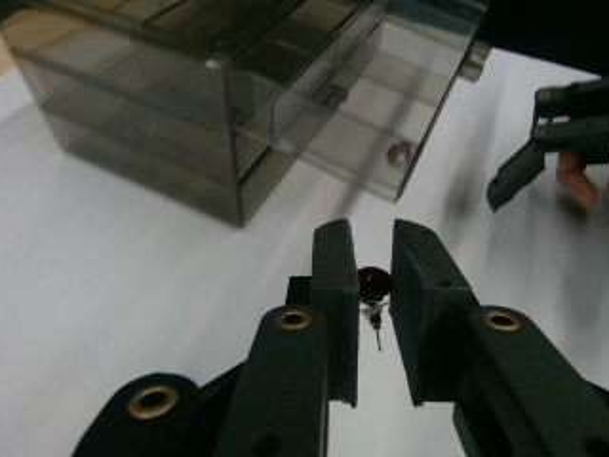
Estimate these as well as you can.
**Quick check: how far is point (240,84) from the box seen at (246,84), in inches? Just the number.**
0.1

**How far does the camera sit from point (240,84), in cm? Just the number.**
17.3

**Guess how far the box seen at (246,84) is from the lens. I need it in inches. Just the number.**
6.8

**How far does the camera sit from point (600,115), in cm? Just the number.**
21.3

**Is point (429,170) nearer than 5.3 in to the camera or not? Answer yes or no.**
No.

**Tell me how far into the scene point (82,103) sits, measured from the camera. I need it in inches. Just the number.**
8.8

